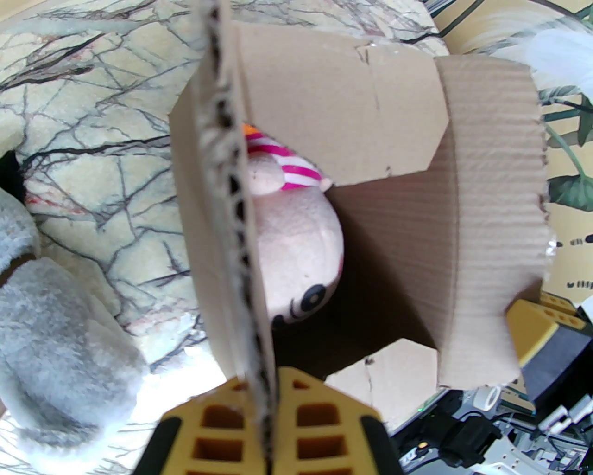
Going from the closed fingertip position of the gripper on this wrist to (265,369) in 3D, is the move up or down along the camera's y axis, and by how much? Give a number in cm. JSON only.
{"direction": "up", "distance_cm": 1.9}

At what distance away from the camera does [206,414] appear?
6.4 cm

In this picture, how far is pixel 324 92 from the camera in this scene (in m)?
0.106

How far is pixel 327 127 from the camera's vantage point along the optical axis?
0.360 feet

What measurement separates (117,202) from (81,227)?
0.139 ft

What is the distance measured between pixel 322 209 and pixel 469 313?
0.120 metres

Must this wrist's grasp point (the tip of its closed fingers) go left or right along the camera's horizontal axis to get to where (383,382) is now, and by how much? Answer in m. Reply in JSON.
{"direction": "right", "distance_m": 0.071}

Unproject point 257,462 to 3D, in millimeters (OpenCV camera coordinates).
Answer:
(-2, 45, 46)

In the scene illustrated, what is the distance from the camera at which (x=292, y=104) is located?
0.102m

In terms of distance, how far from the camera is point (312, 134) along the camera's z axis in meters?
0.107

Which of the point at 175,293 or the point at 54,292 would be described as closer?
the point at 54,292

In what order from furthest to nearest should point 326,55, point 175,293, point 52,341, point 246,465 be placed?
point 175,293 → point 52,341 → point 326,55 → point 246,465

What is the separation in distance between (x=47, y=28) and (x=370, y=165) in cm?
37.6

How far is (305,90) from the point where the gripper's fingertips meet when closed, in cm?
9.7

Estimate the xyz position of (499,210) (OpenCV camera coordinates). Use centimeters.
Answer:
(12.5, -0.9, 13.1)

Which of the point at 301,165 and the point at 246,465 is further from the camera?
the point at 301,165

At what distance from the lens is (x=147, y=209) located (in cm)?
26.7

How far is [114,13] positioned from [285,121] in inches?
12.26

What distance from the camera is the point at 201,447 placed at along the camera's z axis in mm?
55

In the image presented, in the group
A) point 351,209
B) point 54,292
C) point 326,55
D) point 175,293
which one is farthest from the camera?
point 175,293

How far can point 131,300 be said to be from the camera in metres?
0.260

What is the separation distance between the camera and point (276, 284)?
18.0cm

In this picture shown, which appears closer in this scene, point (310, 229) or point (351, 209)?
point (310, 229)

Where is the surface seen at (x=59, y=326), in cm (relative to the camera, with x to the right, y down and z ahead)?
(-12.8, 6.0, 14.8)

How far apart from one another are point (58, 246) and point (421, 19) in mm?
653

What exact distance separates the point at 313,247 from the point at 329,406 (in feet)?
0.419

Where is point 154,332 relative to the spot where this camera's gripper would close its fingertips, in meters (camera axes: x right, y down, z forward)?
(-0.104, 0.053, 0.175)
